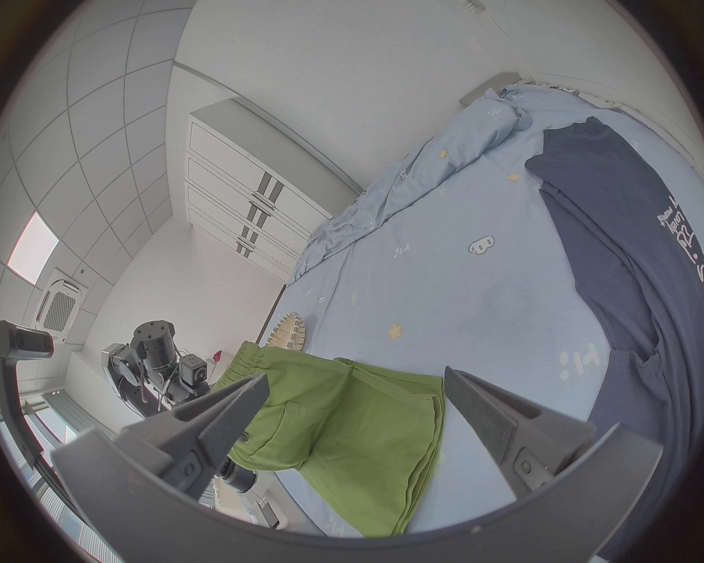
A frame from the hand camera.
Which is further into the scene, pixel column 514, row 197 or pixel column 272, row 118? Format: JSON

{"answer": "pixel column 272, row 118"}

Find the distance between pixel column 367, row 159 and the camera. Answer in metres. Format: JSON

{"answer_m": 1.49}

How much distance separates the camera from pixel column 281, row 113 (metres)? Format: JSON

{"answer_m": 1.26}

Between pixel column 348, row 236 and pixel column 416, row 144, what's closest to the camera? Format: JSON

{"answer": "pixel column 348, row 236"}

Find the distance between pixel column 354, row 143 and the camera. Answer in metres. Format: JSON

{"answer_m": 1.40}

how far away is pixel column 367, row 159 from pixel column 281, row 113
Answer in metres. Format: JSON

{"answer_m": 0.89}

